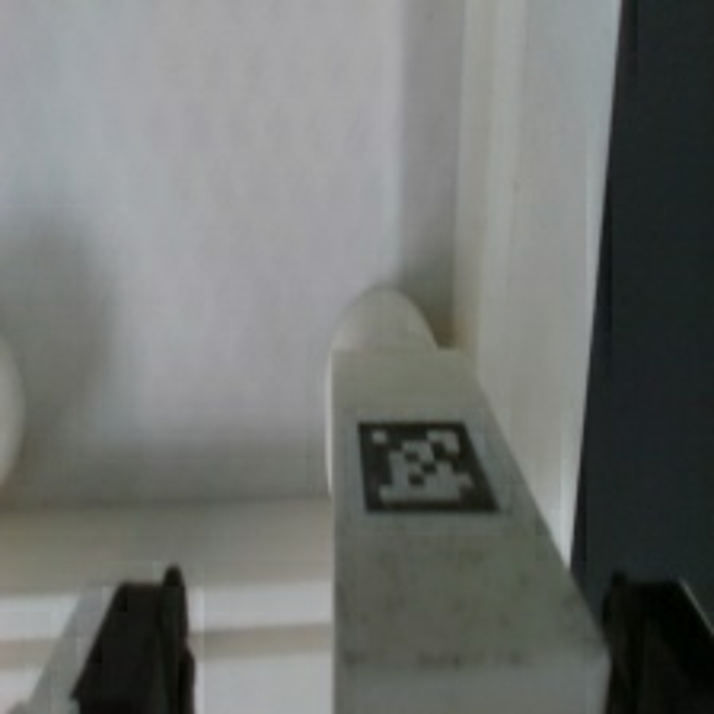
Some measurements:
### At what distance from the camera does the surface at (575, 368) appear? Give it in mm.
118 mm

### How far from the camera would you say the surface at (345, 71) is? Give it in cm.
12.8 cm

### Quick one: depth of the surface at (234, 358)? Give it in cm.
13.9 cm

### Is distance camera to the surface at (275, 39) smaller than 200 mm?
yep

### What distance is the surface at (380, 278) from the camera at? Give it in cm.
13.8 cm

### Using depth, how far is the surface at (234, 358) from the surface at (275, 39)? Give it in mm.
49 mm

